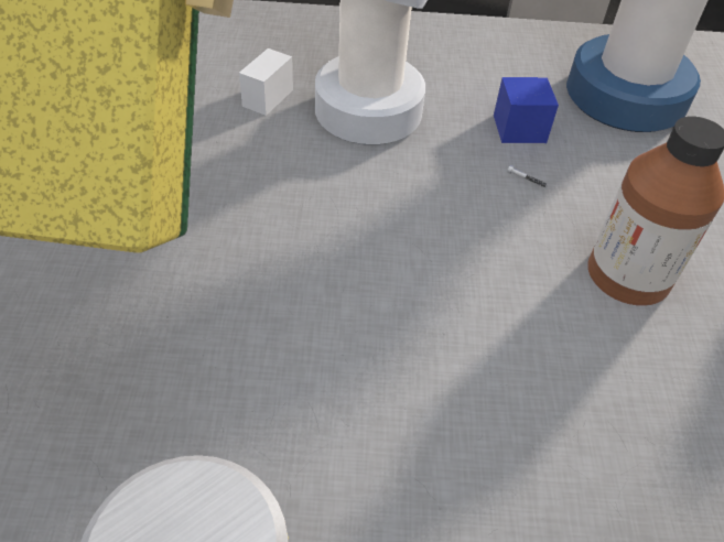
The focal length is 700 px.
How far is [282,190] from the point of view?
53.2cm

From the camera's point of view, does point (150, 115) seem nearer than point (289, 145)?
Yes

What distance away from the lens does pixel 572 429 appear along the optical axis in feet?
1.345

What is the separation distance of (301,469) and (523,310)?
7.19 inches

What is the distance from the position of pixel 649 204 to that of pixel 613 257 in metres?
0.053

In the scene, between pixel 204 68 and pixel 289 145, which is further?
pixel 204 68

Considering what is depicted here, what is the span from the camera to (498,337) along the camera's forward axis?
45.1cm

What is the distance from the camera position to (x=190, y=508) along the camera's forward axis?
25.7 cm

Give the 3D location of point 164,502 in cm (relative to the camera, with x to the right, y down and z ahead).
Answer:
(-7.2, 8.5, 25.8)

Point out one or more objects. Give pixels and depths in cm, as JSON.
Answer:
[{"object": "cube", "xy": [525, 109], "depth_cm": 55.7}, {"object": "block", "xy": [266, 82], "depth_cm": 56.9}, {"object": "bottle", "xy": [660, 214], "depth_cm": 41.5}]

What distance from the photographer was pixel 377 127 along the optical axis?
0.554 meters

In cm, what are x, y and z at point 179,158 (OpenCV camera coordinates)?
(-5.8, -3.6, 22.2)

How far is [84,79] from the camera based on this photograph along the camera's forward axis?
0.197m

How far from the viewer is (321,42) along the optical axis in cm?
67.0

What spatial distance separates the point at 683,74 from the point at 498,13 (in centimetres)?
178.9

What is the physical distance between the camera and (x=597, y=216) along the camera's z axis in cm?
53.0

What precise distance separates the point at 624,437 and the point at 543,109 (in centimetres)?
27.2

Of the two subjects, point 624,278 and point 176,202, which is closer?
point 176,202
